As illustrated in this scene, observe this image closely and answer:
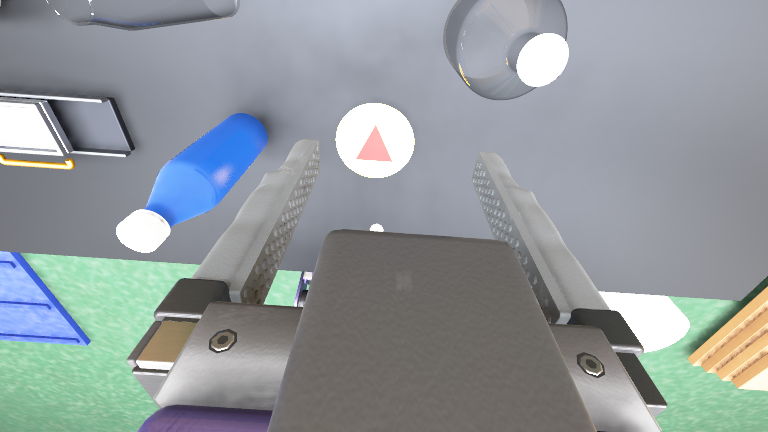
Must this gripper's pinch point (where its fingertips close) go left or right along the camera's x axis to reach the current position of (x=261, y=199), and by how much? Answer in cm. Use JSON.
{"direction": "left", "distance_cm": 5.1}

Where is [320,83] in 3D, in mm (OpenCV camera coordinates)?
(-76, -160, 381)

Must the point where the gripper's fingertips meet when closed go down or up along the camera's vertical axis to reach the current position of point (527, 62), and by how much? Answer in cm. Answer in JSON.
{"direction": "up", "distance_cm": 7.2}

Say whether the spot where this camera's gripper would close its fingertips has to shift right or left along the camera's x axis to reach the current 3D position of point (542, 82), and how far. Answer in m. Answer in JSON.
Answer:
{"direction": "right", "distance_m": 0.100}

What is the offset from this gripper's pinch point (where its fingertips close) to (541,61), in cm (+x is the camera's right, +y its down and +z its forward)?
(9.6, -7.2, 4.1)

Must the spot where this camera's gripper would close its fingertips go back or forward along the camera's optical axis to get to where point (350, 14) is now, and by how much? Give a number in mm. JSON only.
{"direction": "forward", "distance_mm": 173}

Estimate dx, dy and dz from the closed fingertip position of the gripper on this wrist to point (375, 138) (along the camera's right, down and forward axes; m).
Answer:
(-0.018, -0.073, 0.250)

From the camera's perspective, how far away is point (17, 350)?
228.8cm

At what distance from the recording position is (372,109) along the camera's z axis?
1.293 feet

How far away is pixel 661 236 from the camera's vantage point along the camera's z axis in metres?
0.497

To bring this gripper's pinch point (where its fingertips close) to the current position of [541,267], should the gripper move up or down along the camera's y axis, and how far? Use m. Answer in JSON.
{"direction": "down", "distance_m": 0.044}

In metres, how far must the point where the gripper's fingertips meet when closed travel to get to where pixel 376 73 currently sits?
0.249

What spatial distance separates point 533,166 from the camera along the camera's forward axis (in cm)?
43.5

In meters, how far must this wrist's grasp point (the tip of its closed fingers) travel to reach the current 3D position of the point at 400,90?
0.249

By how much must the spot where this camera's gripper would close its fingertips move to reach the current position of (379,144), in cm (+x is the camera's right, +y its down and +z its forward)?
(-1.3, -6.6, 25.4)

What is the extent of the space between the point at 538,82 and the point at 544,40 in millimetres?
25

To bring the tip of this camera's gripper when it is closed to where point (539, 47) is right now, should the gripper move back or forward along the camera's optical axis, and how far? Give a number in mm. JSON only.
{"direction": "forward", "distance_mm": 36}

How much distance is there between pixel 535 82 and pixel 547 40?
0.025 m

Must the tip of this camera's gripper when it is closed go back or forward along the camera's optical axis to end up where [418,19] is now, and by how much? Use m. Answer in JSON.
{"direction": "forward", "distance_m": 0.174}

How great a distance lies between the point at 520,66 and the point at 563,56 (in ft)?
0.088
